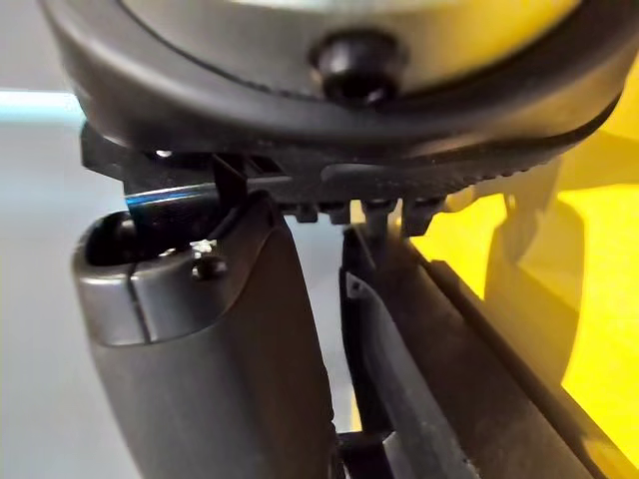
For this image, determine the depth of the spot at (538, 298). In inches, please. Maybe 4 in.
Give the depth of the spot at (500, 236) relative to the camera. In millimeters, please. 118 mm.
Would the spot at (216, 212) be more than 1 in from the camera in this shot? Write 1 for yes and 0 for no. 1
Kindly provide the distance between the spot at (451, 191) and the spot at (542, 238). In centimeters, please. About 5 cm.
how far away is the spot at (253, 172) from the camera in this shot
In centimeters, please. About 7 cm.
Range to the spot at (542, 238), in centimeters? It's about 10 cm away.
